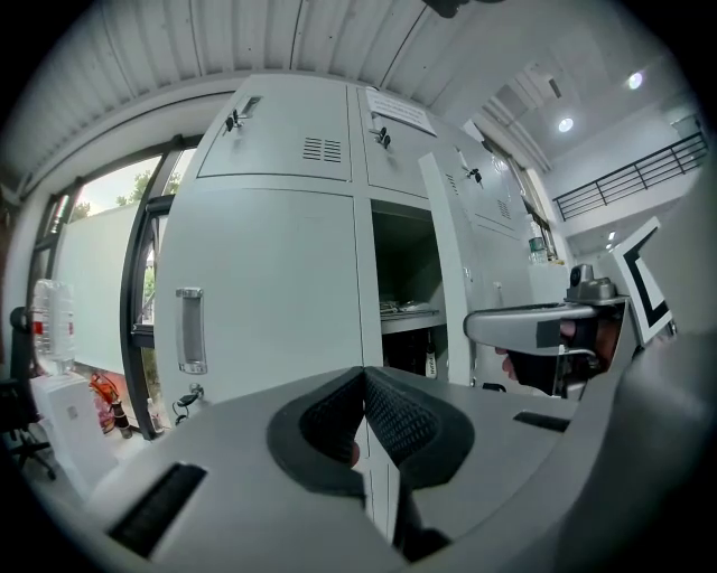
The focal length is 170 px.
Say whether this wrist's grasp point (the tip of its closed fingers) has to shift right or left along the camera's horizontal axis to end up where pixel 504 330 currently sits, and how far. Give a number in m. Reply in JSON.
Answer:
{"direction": "right", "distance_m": 0.107}

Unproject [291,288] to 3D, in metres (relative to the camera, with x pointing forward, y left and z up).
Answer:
(0.199, 0.083, -0.002)

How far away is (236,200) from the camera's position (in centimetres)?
18.8

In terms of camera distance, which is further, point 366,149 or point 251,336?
point 366,149

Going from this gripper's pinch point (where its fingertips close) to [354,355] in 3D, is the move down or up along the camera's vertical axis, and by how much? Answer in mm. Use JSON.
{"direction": "down", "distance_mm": 37}

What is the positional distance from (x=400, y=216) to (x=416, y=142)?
22.8 cm

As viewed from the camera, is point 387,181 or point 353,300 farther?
point 387,181

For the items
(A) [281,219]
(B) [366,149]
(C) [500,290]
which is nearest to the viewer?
(A) [281,219]

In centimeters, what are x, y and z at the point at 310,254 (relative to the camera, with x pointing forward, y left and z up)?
(21.3, 6.3, 4.1)

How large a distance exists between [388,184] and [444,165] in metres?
0.217

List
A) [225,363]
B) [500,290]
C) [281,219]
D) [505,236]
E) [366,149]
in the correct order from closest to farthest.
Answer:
[225,363] → [281,219] → [366,149] → [500,290] → [505,236]

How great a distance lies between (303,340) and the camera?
19.4 centimetres

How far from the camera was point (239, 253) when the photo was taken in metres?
0.183

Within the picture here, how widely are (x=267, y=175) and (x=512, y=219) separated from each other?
70.0 centimetres

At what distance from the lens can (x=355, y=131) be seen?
0.273m

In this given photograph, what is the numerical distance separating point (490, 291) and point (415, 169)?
0.312 metres

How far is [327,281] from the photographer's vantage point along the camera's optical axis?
0.705ft

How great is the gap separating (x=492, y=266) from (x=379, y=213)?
0.975 feet

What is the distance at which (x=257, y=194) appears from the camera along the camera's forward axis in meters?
0.199

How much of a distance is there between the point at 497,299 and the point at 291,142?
52.9 cm

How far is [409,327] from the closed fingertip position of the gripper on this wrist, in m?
0.178

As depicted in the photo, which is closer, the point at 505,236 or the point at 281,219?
the point at 281,219

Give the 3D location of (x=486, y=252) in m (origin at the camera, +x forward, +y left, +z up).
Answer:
(0.340, -0.299, 0.080)

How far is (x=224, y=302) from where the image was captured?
0.557 ft

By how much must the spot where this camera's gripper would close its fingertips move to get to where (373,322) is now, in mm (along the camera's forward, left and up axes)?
(116, -11, 3)

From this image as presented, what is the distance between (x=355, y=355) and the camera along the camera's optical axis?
0.696 ft

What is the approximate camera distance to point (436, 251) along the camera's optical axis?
1.471 feet
